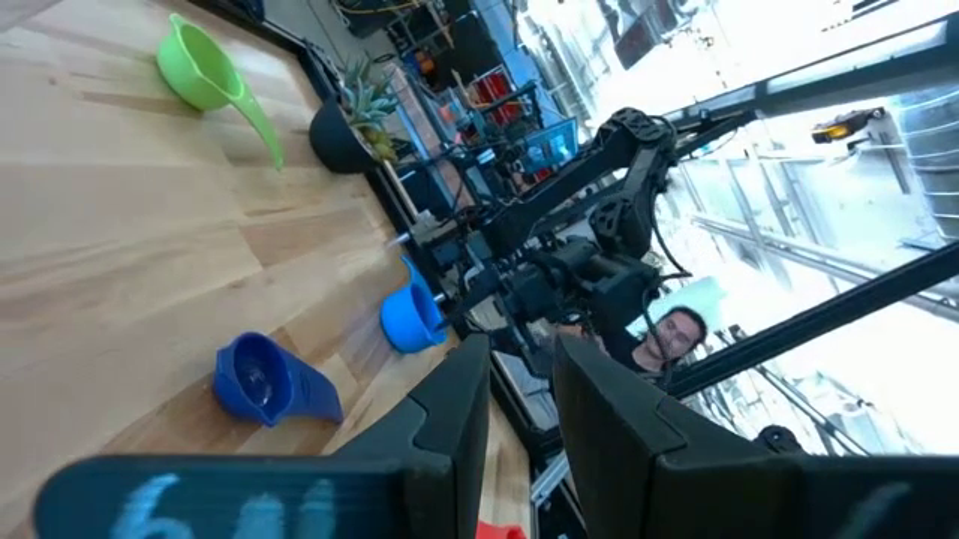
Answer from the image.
> How far is the blue cup at [411, 316] from where the picture was taken?
526 mm
> Compared with the jaws, is the blue cup at [411, 316] on the left or the right?
Left
